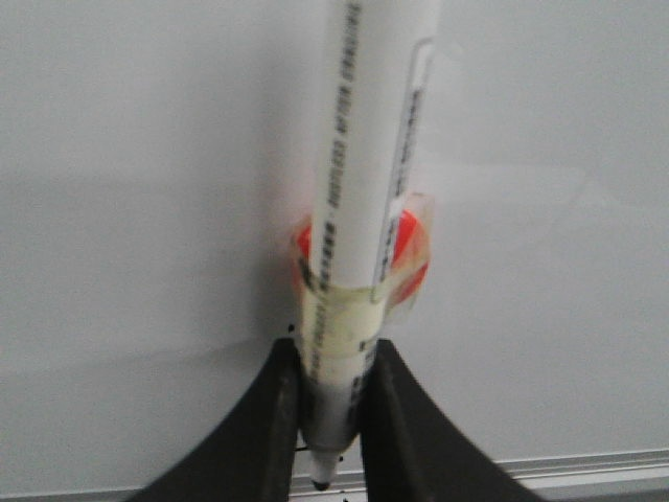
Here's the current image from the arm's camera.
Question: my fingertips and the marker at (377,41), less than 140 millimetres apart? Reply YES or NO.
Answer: YES

